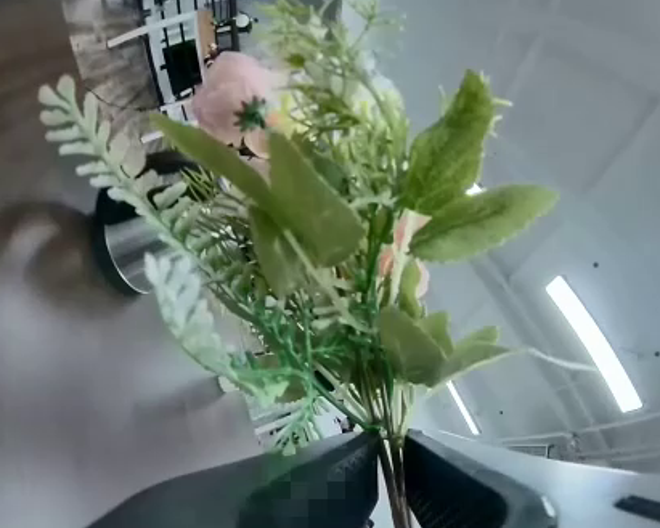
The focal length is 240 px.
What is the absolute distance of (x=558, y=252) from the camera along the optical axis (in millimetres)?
1816

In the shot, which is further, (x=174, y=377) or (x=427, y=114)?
(x=427, y=114)

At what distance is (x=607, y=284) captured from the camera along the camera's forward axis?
1321 mm

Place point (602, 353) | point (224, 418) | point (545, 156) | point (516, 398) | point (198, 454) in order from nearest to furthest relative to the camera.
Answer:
point (198, 454)
point (224, 418)
point (602, 353)
point (545, 156)
point (516, 398)

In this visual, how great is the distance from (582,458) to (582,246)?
2.250 meters

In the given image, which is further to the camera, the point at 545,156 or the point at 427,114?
the point at 427,114

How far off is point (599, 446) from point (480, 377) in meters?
1.986

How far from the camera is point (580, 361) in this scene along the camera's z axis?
5.078ft

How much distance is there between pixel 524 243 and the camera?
2.203 m

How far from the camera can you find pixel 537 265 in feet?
6.792

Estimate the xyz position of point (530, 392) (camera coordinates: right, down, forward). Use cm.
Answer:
(250.8, 156.0, 211.8)

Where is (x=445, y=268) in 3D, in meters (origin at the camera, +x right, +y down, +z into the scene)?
(1.789, 0.028, 3.546)

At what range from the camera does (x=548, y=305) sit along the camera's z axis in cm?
195.3

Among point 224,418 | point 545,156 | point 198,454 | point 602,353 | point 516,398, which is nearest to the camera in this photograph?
point 198,454

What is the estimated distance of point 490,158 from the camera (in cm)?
247.0

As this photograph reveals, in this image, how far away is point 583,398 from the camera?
4.609 feet

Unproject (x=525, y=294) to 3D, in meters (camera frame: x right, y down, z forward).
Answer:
(2.231, 0.265, 2.227)

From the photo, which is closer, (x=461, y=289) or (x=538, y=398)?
(x=538, y=398)

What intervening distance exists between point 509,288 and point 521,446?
2.027 m

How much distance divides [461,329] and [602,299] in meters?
2.194

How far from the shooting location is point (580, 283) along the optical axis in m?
1.590

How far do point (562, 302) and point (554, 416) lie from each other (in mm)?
1894

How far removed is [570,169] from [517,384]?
2679mm
